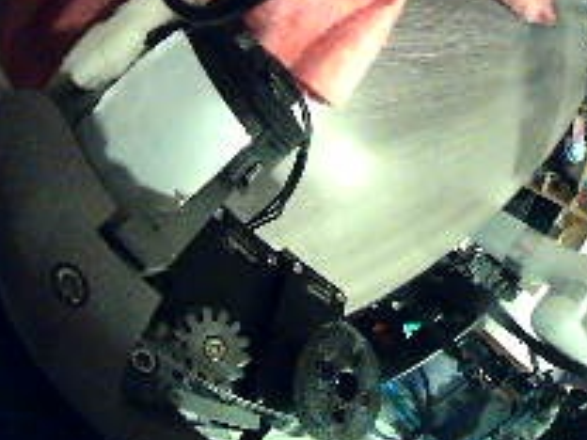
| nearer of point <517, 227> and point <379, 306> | point <517, 227> |
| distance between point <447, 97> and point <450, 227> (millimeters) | 158 |
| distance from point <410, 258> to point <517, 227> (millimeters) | 291 |
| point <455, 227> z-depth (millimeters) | 215 |
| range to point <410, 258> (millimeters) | 219 |
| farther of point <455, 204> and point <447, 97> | point <455, 204> |
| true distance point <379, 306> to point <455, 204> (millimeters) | 331 |
